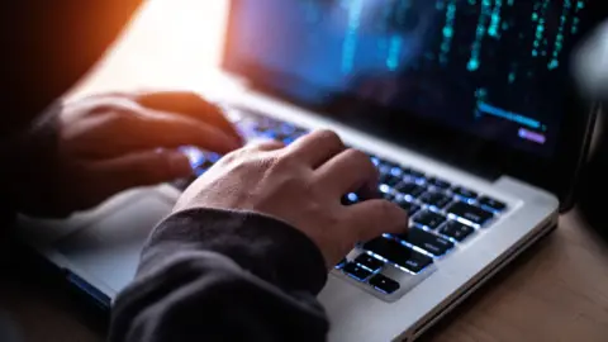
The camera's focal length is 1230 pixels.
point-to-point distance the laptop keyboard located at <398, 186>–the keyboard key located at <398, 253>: 0.075 m.
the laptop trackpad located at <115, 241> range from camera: 0.686 m.
